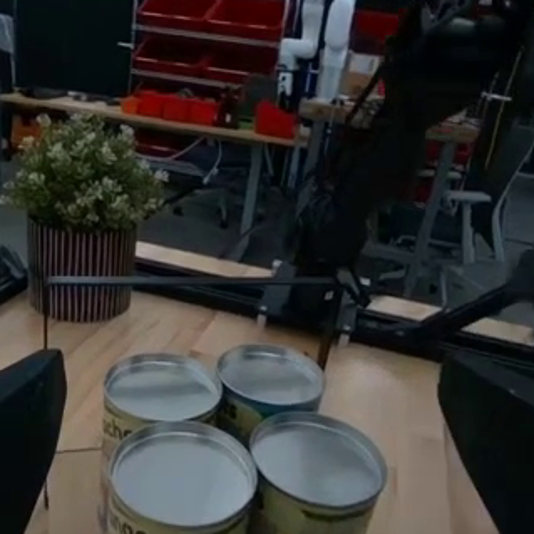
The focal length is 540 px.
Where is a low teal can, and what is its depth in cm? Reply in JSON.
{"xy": [272, 380], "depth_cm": 33.4}
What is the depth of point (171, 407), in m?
0.297
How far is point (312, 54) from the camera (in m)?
2.545
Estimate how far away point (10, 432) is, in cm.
8.2
